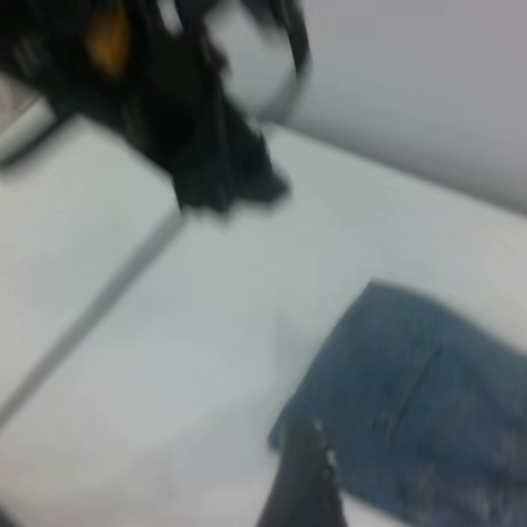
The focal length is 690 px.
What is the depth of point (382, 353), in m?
0.66
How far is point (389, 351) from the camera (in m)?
0.66
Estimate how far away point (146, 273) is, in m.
0.84
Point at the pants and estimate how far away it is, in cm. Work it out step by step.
Pixel: (443, 419)
Opposite edges: (404, 522), (494, 337)
Apparent span = √((494 - 404)² + (522 - 337)²) = 206 px
Physical span ≈ 19.6 cm
Depth = focal length × physical span / apparent span = 690 × 19.6 / 206 = 65.7 cm
